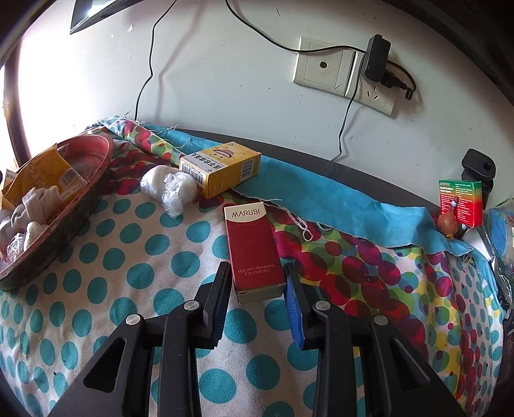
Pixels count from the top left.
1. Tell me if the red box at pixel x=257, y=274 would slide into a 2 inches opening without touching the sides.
Yes.
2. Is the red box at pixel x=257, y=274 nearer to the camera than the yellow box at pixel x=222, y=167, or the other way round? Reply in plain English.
Of the yellow box at pixel x=222, y=167 and the red box at pixel x=257, y=274, the lower depth value goes to the red box.
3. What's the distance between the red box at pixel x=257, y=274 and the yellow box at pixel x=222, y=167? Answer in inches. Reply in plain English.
Measured point to point, the red box at pixel x=257, y=274 and the yellow box at pixel x=222, y=167 are 5.0 inches apart.
